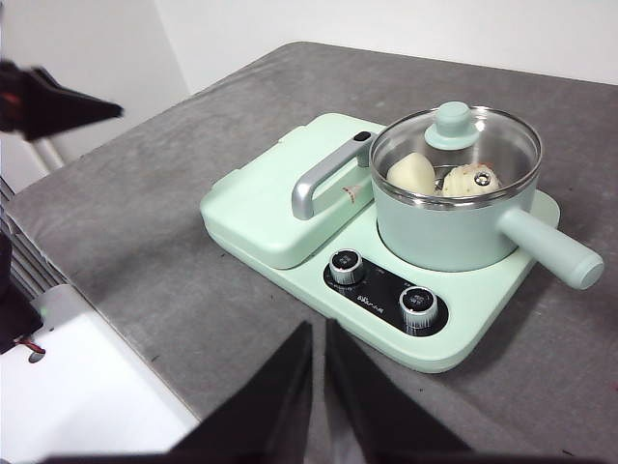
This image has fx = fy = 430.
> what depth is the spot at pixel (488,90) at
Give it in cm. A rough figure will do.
77 cm.
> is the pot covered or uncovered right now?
covered, lid on
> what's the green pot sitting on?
the mint-green cooking appliance
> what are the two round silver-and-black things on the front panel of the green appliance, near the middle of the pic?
They are control knobs.
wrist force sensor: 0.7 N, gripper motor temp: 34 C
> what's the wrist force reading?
0.7 N
